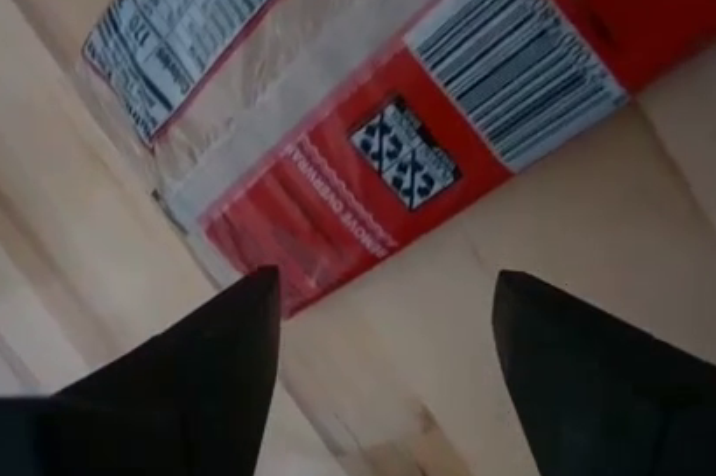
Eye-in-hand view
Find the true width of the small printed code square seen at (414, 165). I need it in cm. 1.7 cm
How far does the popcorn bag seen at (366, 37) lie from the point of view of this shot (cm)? 14.0 cm
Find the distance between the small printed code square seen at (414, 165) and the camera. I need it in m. 0.144 m
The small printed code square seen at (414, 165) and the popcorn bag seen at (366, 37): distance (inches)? 1.3 in
